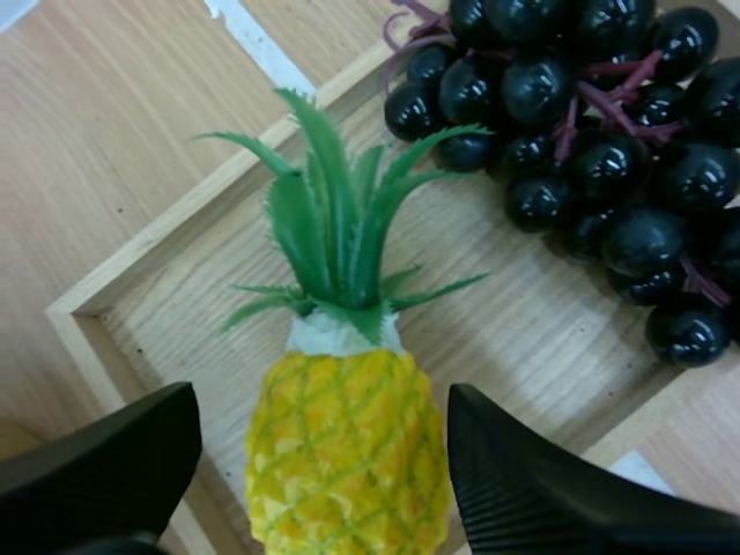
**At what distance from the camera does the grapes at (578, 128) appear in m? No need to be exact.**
0.14

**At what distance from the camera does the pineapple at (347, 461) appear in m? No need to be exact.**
0.10

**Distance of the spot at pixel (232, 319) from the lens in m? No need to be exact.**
0.17

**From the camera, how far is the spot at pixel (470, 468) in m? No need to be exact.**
0.10

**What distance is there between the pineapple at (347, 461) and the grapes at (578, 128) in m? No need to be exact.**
0.12

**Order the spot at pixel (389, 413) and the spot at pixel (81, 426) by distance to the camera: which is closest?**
spot at pixel (389, 413)

